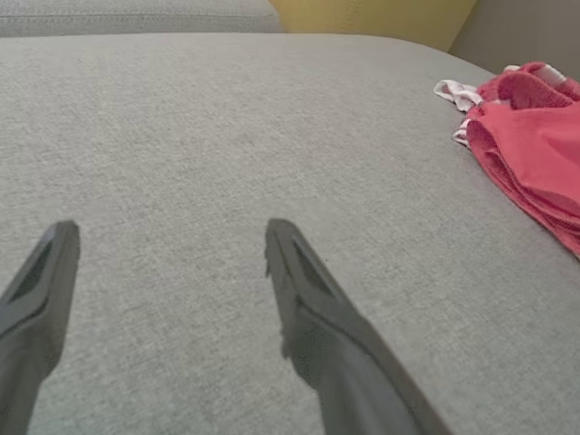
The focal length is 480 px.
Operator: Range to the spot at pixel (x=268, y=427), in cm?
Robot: 13.7 cm
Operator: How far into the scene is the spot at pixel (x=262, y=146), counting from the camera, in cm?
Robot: 24.6 cm
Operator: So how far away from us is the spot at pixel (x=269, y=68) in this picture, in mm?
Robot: 348 mm
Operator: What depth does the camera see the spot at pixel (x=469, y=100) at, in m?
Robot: 0.390 m
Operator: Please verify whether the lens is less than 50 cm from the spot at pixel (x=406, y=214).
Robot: yes
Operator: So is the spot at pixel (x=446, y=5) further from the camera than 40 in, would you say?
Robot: no
